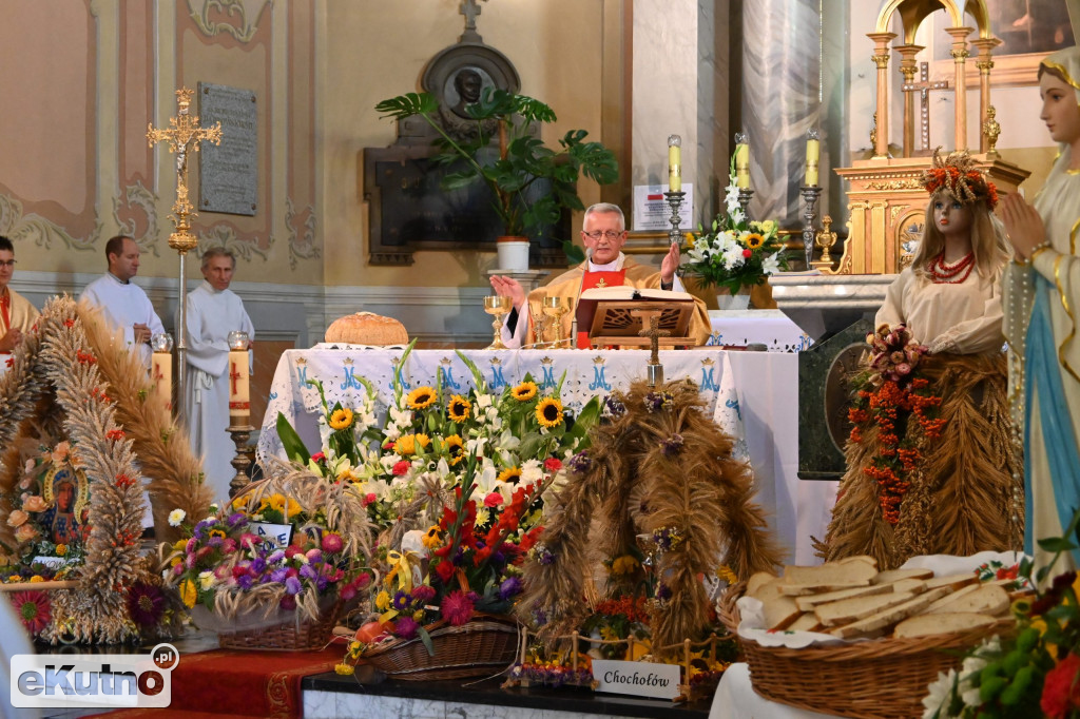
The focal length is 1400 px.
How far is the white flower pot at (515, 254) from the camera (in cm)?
1104.7
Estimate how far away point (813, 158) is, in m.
8.14
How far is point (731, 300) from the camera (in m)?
9.26
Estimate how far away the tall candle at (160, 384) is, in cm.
612.1
